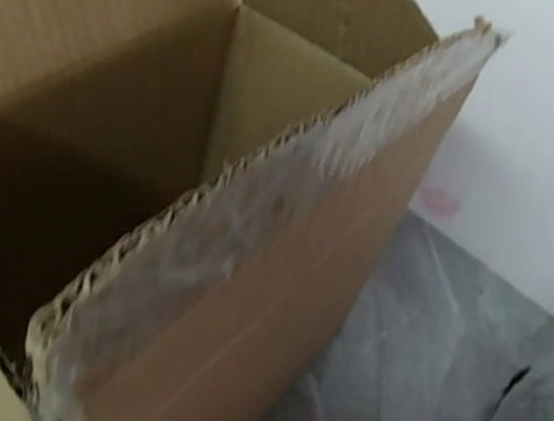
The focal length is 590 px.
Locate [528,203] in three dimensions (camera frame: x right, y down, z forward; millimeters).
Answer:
(184, -7, 408)

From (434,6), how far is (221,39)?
17.9 cm

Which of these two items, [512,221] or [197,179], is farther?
[512,221]

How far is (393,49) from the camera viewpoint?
257mm

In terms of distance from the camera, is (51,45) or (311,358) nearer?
(51,45)

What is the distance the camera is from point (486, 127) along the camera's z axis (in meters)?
0.41

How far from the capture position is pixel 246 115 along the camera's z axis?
32.8 centimetres

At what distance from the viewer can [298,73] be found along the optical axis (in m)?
0.30

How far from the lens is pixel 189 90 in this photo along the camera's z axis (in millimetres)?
312

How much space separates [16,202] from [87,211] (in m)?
0.05

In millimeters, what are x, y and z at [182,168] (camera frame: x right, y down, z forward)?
(-56, -25, 348)

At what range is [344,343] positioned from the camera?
0.37m

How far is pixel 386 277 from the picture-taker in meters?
0.42

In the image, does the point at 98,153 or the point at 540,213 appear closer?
the point at 98,153

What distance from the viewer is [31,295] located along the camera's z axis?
11.68 inches

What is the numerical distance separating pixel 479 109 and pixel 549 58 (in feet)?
0.23

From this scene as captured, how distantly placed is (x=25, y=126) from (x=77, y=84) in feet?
0.10
